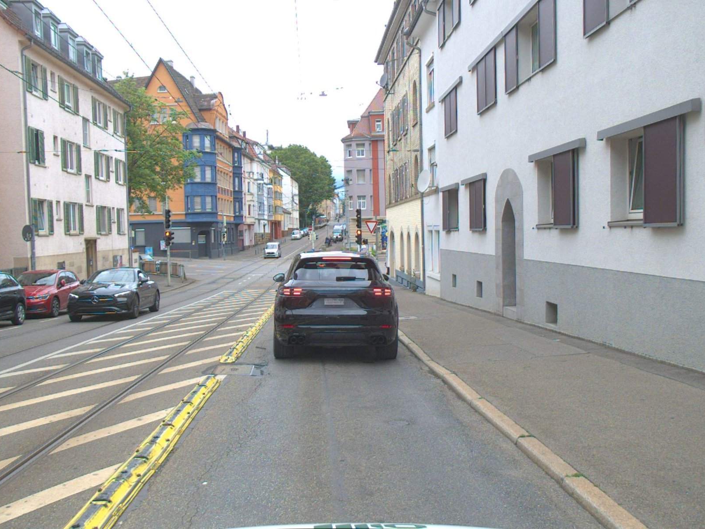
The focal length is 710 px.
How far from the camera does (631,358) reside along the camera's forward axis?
32.7ft

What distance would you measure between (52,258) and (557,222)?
26.0 metres

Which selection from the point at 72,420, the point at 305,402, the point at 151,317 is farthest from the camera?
the point at 151,317

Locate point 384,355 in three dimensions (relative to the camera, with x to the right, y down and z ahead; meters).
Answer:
(0.49, 1.34, 11.06)

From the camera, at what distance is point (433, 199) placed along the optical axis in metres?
26.9

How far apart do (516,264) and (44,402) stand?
37.6ft

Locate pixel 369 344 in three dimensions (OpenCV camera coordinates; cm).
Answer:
(24, 113, 1053)

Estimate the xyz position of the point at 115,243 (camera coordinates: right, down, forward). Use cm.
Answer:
(-1432, -119, 4261)

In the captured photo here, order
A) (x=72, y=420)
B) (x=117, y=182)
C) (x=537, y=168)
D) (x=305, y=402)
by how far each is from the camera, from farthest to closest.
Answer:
(x=117, y=182) → (x=537, y=168) → (x=305, y=402) → (x=72, y=420)

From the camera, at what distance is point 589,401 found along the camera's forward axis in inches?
294

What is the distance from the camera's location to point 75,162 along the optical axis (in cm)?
3597

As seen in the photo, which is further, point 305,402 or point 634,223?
point 634,223

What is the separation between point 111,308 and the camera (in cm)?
1957

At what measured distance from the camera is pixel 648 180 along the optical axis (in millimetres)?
9323

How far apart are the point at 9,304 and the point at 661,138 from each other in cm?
1608

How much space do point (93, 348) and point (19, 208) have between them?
18687 mm

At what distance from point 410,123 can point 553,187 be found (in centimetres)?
1938

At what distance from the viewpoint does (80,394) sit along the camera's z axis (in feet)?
27.8

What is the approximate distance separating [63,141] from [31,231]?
630 centimetres

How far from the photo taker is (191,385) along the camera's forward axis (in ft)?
30.0

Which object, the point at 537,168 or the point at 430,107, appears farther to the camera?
the point at 430,107

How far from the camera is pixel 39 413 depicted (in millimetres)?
7454
